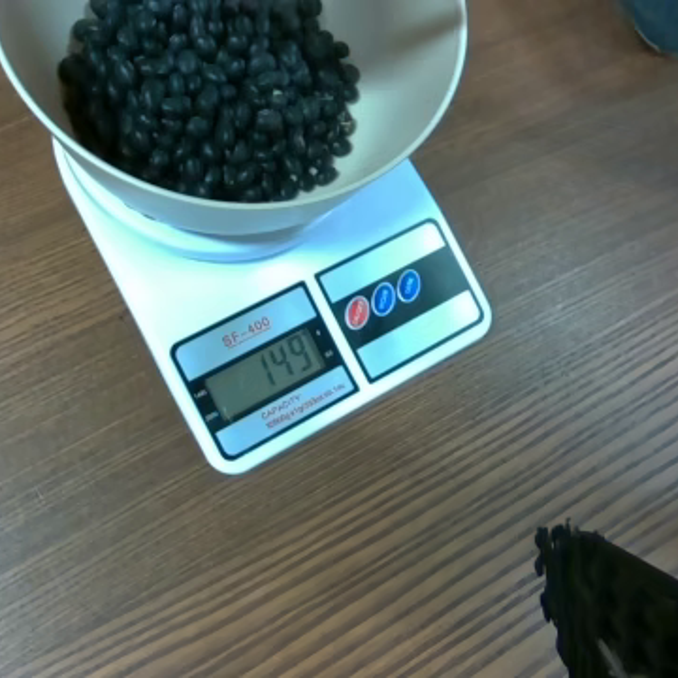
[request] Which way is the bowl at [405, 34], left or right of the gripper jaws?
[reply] right
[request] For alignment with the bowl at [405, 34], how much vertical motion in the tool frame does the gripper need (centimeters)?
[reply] 7.5 up
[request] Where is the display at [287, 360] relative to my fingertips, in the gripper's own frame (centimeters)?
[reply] 0.5 right, 5.6 down, 17.0 forward
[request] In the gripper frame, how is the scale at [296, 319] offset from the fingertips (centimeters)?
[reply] 0.9 right, 4.0 down, 17.9 forward
